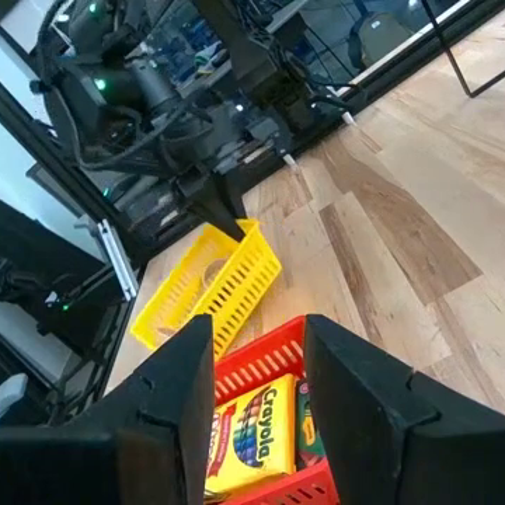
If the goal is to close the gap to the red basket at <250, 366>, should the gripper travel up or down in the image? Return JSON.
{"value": "down"}
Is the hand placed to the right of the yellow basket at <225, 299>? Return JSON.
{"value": true}
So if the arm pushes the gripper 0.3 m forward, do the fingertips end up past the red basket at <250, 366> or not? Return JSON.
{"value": true}
